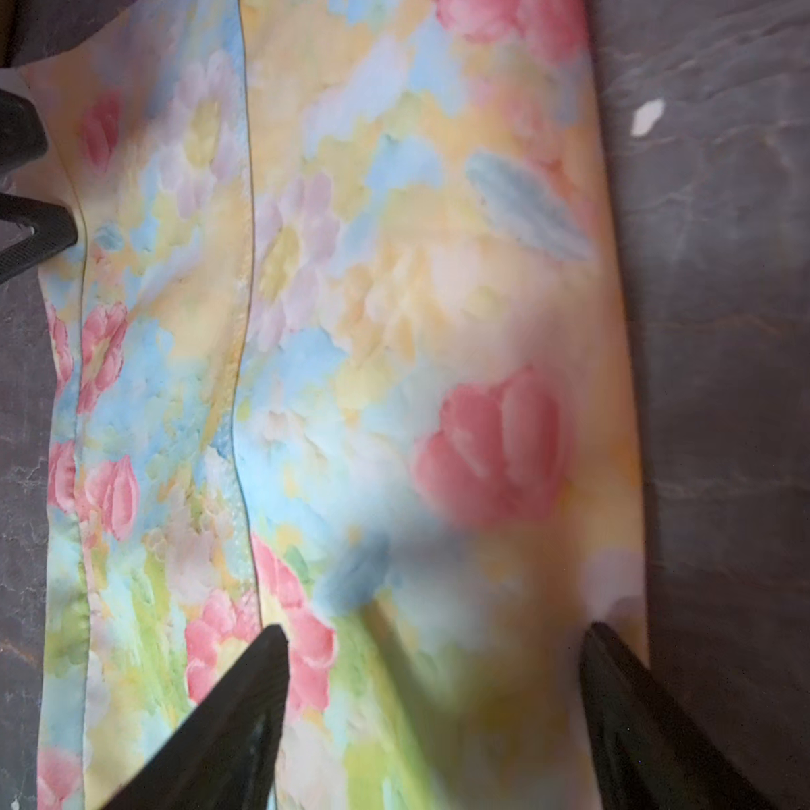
Operator: Homework: in the wrist camera image, how far above or below the gripper axis is the floral skirt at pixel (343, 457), in mm? Digits only. Positive means down.
Robot: -29
Operator: Distance the end effector must still advance to draw even with the floral skirt, in mm? Digits only.
Robot: 26
Operator: Is the floral skirt to your left, gripper-wise? Write 1 for yes and 0 for no.
Robot: 1
